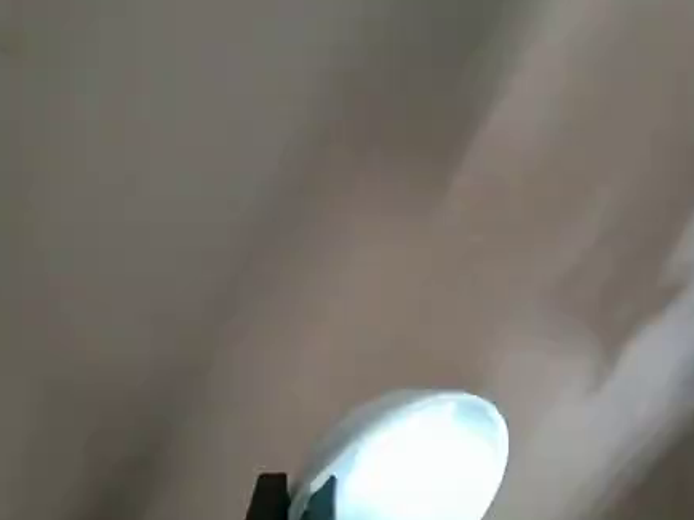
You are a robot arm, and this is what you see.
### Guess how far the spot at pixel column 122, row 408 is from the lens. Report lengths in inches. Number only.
15.1

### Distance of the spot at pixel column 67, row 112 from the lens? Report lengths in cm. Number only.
29.1

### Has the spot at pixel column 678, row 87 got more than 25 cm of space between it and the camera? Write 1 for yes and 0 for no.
1

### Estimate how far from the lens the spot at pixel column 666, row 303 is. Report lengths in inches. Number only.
20.9

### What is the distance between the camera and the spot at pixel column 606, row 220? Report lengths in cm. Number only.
45.4

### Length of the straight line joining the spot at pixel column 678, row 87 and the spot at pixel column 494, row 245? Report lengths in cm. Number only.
15.4

